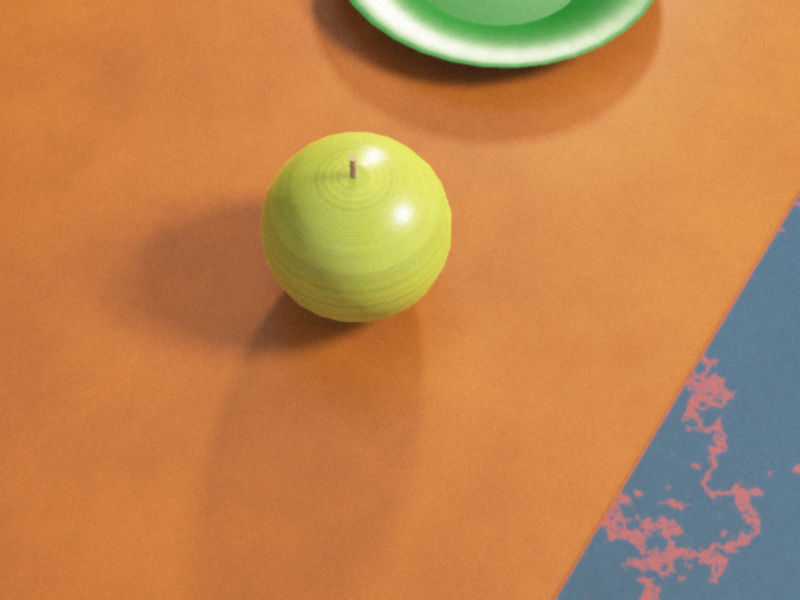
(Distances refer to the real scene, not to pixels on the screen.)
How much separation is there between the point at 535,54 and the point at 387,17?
0.066 meters

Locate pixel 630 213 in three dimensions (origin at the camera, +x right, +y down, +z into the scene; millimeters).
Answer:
(92, -35, 491)

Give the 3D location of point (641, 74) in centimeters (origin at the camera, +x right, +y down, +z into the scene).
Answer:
(10.4, -9.7, 52.8)

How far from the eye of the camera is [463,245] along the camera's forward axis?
483 millimetres

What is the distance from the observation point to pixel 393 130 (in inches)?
20.17

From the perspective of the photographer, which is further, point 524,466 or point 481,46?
point 481,46

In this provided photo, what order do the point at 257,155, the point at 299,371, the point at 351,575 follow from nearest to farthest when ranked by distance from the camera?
the point at 351,575
the point at 299,371
the point at 257,155

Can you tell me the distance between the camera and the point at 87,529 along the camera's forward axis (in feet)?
1.391

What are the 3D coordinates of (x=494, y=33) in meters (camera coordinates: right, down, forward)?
(0.041, -0.115, 0.528)

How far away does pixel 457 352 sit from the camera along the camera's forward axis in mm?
459

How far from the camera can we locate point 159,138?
0.510 meters

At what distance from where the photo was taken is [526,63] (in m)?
0.512

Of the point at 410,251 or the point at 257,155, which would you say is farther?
the point at 257,155

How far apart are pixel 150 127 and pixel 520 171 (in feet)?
0.510

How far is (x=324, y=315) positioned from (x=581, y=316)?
10.0cm

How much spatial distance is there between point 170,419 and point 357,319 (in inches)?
3.05

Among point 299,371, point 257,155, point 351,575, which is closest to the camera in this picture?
point 351,575

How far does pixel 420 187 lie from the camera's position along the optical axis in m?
0.427

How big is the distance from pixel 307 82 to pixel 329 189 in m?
0.120

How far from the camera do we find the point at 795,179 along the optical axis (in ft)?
1.641

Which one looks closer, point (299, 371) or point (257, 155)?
point (299, 371)

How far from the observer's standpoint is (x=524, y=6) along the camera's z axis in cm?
54.2

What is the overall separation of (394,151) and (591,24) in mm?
142
